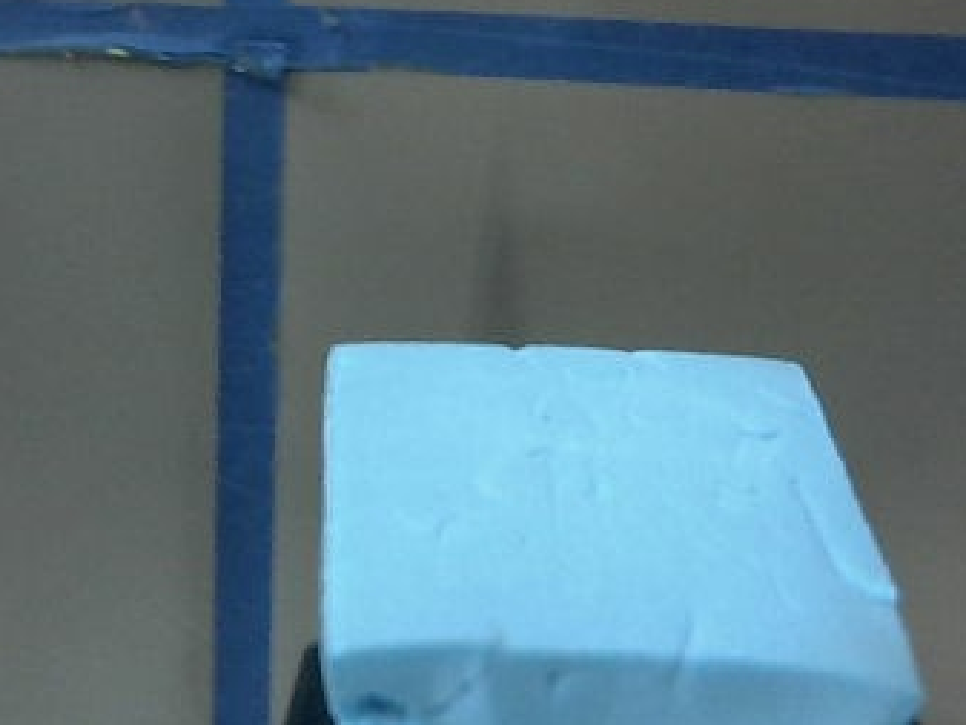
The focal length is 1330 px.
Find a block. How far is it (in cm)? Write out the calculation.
Pixel: (614, 649)
Opposite edges: (322, 631), (904, 631)
Size in pixels = 904 - 322 = 582 px
Real size ≈ 5.5 cm
Depth = focal length × real size / size in pixels = 1330 × 5.5 / 582 = 12.6 cm
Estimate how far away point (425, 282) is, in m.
0.218
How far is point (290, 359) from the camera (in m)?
0.221
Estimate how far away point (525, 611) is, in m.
0.123
